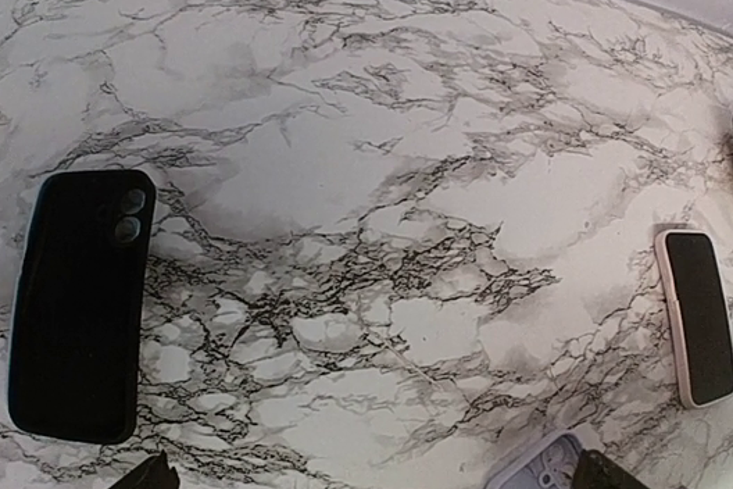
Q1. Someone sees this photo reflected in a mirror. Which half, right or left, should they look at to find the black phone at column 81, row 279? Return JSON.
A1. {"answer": "right"}

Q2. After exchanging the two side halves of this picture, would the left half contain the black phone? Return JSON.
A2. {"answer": "no"}

